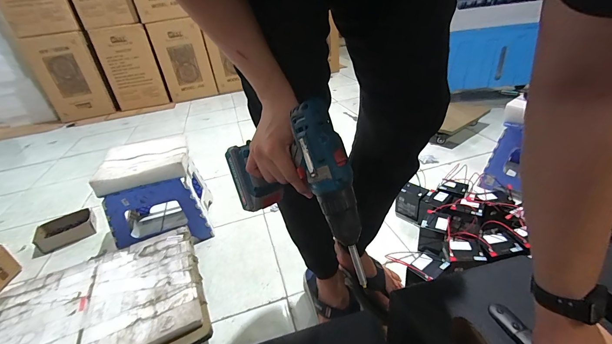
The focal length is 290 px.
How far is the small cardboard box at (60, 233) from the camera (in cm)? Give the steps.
Opposite edges: (33, 243), (94, 218)
True size ≈ 26.8 cm
Apparent size = √((94 - 33)² + (243 - 218)²) = 66 px
Distance = focal length × true size / apparent size = 290 × 26.8 / 66 = 117.8 cm
